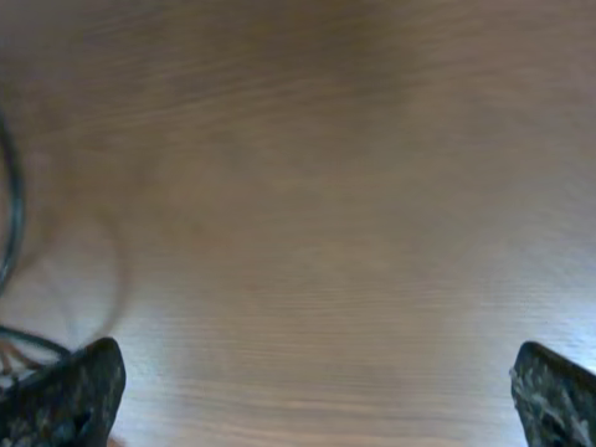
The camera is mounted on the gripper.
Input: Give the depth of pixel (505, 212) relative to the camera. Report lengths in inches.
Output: The range from the camera to pixel (505, 212) is 6.4 inches.
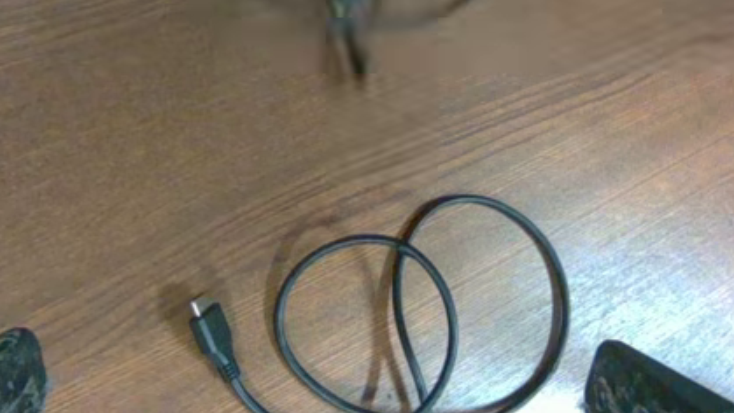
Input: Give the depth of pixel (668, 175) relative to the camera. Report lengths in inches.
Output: The range from the camera to pixel (668, 175) is 18.5 inches.
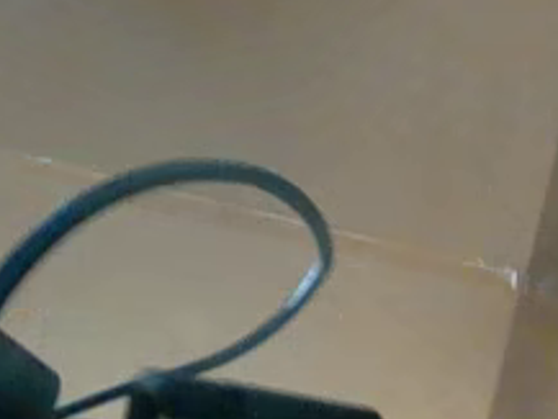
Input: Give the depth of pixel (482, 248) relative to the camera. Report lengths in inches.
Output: The range from the camera to pixel (482, 248) is 39.1 inches.
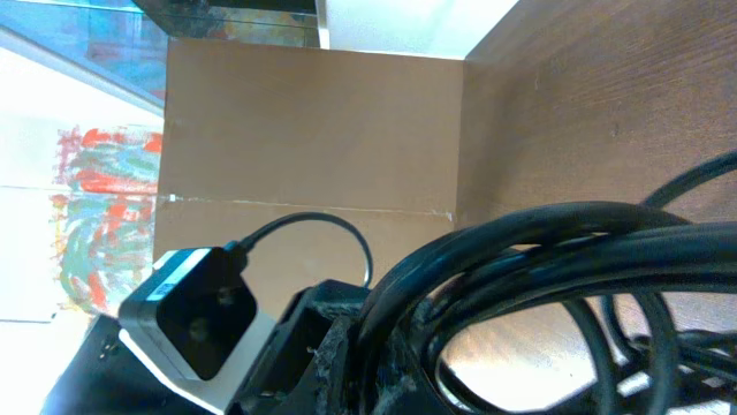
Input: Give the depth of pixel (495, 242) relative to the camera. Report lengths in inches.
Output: The range from the camera to pixel (495, 242) is 3.8 inches.
